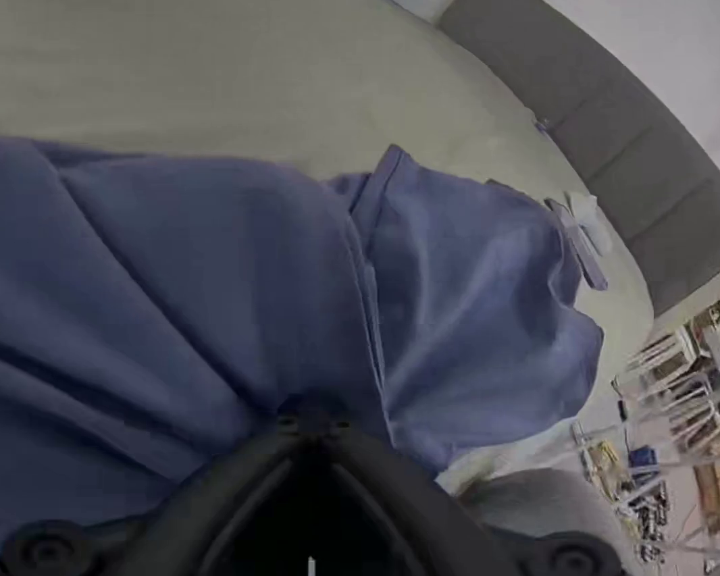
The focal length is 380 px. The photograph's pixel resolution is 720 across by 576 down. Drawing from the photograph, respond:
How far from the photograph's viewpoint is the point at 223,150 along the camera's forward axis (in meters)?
0.180

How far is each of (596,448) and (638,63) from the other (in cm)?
179.3

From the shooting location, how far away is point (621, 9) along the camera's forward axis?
1.233m

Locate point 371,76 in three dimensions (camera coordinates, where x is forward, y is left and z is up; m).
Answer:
(0.368, -0.017, 0.225)

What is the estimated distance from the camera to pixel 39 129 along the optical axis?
115 millimetres

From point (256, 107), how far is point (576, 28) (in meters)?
0.965

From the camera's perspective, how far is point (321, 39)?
0.349m

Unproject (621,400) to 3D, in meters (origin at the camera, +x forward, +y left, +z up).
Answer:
(1.766, -1.438, -0.650)

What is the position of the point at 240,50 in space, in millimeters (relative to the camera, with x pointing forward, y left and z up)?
(239, 88, 177)

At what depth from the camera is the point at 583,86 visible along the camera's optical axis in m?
0.725

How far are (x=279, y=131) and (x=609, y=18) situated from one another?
6.661 ft

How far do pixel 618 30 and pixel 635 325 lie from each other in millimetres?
1745

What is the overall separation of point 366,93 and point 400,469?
338 mm

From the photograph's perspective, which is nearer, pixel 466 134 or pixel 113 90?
pixel 113 90

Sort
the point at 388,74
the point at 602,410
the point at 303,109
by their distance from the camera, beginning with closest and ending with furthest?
the point at 303,109, the point at 388,74, the point at 602,410

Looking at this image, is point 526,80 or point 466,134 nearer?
point 466,134

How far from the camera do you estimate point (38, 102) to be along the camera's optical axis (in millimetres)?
118

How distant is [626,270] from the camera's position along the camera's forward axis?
0.621 metres

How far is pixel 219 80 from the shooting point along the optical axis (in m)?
0.206

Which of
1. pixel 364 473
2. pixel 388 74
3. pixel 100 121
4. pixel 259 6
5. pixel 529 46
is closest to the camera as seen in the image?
pixel 364 473

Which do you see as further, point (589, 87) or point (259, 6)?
point (589, 87)

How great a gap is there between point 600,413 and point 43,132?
6.633ft

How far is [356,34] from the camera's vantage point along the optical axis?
43.7cm
